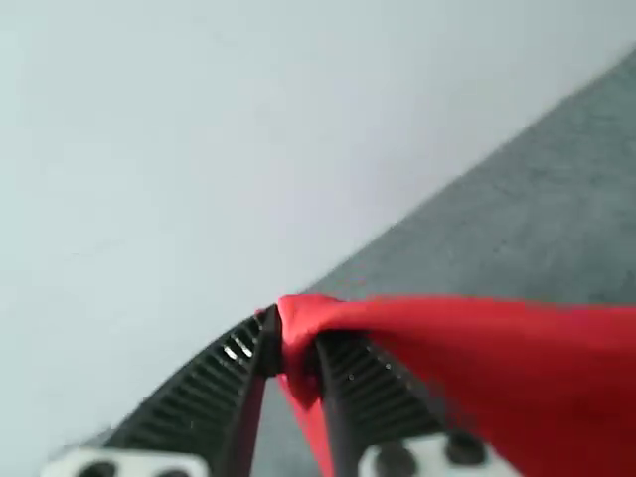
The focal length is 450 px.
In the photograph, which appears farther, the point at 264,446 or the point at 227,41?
the point at 264,446

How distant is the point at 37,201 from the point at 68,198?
0.022m

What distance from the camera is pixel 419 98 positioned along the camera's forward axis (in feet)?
1.231

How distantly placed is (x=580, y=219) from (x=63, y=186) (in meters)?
0.387

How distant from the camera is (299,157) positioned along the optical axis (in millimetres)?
376

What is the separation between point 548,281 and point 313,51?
23.6 cm

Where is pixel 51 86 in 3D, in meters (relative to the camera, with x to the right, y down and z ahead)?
(-0.177, -0.102, 0.301)

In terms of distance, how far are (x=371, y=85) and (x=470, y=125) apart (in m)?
0.107

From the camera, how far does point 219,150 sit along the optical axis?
35.5 centimetres

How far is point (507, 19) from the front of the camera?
14.12 inches

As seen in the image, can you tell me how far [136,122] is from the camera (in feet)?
1.071

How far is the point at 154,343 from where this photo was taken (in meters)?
0.460

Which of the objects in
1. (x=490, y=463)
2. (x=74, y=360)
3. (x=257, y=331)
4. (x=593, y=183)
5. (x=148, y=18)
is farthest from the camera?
(x=74, y=360)

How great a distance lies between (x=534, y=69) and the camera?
1.266 ft

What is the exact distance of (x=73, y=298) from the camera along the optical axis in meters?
0.402

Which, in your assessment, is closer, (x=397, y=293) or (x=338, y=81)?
(x=338, y=81)

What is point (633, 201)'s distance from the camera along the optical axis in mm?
316

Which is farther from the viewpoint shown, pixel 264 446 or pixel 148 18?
pixel 264 446

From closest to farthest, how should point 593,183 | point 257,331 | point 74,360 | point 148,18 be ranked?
point 257,331, point 148,18, point 593,183, point 74,360

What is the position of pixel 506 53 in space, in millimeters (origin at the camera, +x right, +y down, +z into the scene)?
(157, -155, 373)

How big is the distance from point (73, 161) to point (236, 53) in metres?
0.144

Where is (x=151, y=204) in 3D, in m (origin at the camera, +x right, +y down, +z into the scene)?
(-0.134, -0.029, 0.366)

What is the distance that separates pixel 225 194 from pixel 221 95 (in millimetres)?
83
